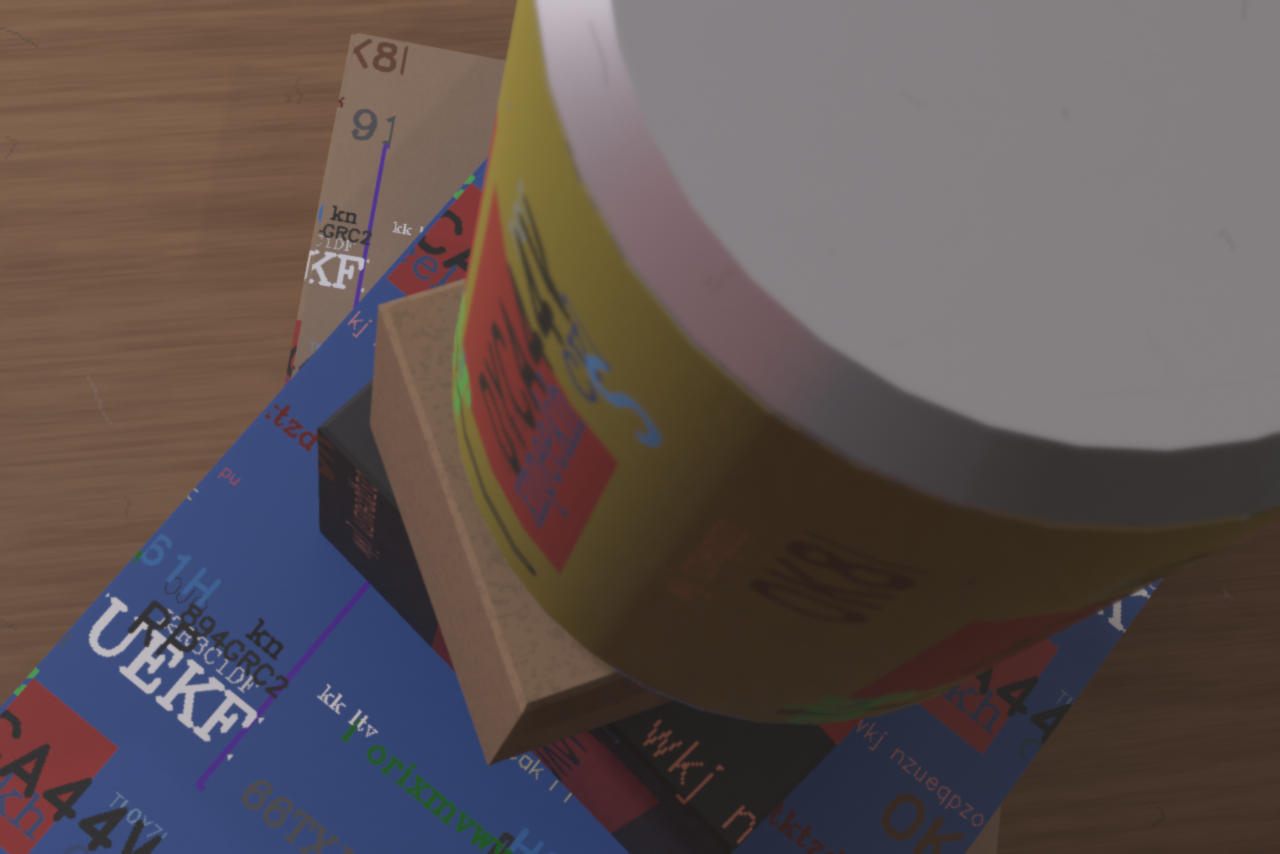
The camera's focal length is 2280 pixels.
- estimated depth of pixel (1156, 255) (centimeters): 14
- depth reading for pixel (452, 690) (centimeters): 37
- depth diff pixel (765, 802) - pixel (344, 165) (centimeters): -11
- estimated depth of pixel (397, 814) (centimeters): 36
